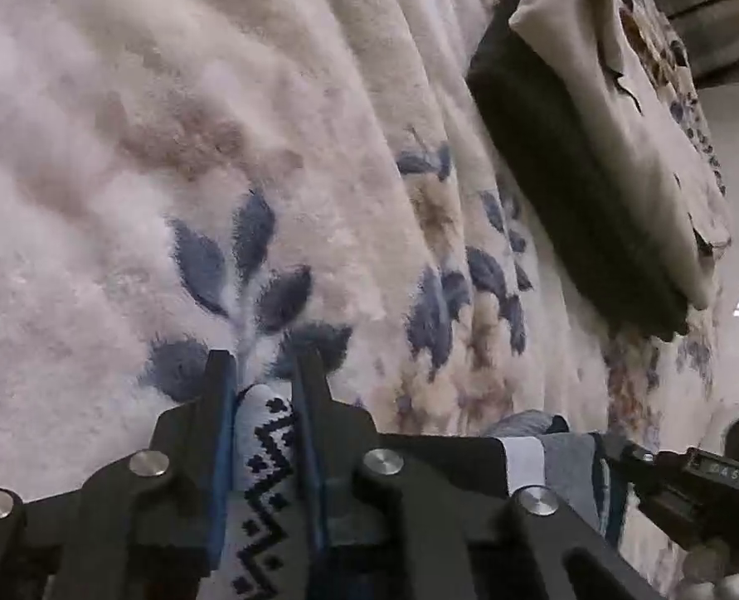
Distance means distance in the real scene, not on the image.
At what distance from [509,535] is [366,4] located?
0.23 meters

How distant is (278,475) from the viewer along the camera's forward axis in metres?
0.11

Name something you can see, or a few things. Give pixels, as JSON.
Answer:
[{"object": "small garment", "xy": [546, 457]}, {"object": "white band", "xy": [268, 506]}]

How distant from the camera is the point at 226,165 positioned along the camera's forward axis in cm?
15.1

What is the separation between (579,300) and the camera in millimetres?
364

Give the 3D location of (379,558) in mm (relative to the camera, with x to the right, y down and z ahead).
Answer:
(4, 43, 77)

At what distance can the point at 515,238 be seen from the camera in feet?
0.97

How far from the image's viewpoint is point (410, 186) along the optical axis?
0.722 feet

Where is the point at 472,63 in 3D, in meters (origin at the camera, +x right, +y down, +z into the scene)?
(0.067, -0.138, 0.278)

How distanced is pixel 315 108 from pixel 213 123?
48 millimetres

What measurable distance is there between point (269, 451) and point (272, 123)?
11.0 cm

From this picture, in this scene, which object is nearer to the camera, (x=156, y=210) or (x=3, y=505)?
(x=3, y=505)

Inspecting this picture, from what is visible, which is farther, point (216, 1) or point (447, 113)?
point (447, 113)

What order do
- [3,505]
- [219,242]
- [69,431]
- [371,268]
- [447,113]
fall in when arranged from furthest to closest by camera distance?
[447,113]
[371,268]
[219,242]
[69,431]
[3,505]

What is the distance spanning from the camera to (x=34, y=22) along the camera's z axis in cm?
10.7

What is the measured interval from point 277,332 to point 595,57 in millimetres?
270

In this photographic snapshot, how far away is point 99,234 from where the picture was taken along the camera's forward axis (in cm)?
12.1

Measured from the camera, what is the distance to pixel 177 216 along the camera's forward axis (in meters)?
0.14
